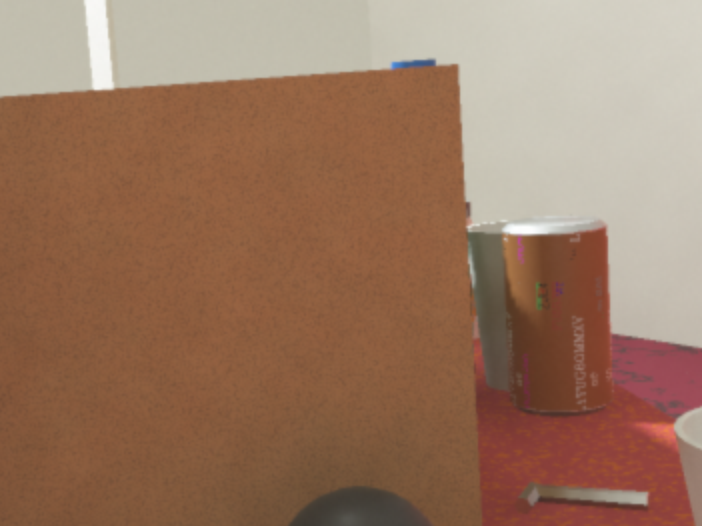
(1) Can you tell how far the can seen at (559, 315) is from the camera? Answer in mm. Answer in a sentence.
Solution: The image puts the can seen at (559, 315) at a depth of 743mm.
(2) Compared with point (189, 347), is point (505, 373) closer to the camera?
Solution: No
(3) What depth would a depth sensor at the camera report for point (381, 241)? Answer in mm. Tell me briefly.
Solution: The camera depth at point (381, 241) is 479mm.
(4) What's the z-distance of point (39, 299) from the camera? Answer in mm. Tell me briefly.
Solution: The camera's distance to point (39, 299) comes out to 452mm.
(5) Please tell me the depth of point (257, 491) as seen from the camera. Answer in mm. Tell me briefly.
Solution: The image puts point (257, 491) at a depth of 480mm.
